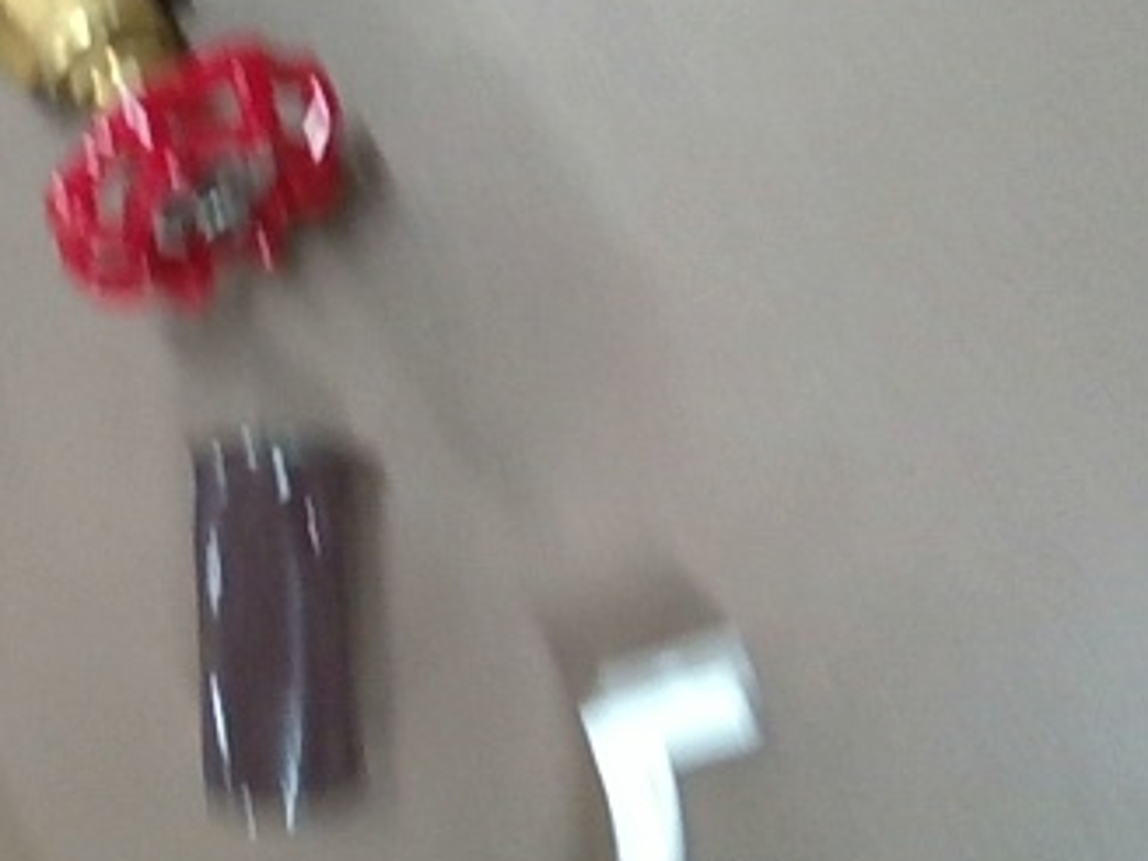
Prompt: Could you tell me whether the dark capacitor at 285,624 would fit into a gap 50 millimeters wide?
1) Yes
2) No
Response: 1

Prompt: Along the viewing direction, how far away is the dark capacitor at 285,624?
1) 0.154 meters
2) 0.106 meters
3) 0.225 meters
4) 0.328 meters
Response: 3

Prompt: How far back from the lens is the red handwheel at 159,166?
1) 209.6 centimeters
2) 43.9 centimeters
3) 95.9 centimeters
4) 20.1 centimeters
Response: 4

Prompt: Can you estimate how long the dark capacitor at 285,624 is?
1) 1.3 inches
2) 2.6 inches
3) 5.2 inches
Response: 2

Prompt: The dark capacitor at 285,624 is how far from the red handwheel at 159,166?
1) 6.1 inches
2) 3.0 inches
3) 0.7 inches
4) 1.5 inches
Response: 2

